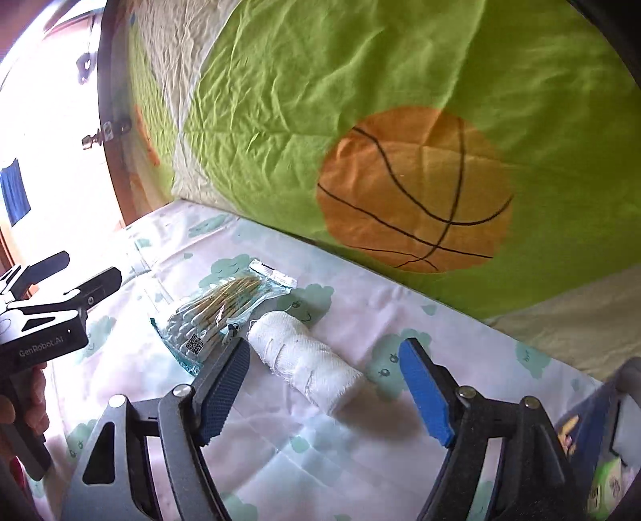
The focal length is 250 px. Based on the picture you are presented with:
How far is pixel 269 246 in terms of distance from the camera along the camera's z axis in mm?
278

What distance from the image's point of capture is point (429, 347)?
0.571 feet

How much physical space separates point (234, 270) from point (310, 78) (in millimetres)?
196

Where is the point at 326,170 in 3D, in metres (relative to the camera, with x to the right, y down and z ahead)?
(0.002, -0.081, 0.177)

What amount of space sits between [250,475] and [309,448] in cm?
4.0

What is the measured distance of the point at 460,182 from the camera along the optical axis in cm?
12.5

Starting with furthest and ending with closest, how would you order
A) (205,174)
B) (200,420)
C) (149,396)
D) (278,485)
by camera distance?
(205,174) > (149,396) > (278,485) > (200,420)

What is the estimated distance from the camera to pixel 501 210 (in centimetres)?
12.0

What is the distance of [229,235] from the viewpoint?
30.2cm

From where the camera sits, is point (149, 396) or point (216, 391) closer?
point (216, 391)

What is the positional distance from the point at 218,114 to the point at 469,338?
322mm

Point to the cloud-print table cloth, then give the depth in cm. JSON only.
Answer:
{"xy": [361, 440], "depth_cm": 12.1}

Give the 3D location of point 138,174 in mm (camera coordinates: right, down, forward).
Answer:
(-559, -306, 543)

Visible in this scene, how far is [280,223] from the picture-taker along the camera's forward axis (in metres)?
0.272

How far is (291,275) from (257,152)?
12.5 centimetres

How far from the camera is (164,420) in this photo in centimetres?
5.4

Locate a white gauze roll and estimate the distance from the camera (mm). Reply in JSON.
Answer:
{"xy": [306, 362], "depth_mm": 136}

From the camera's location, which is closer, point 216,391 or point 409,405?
point 216,391

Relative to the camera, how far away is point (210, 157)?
0.255 meters
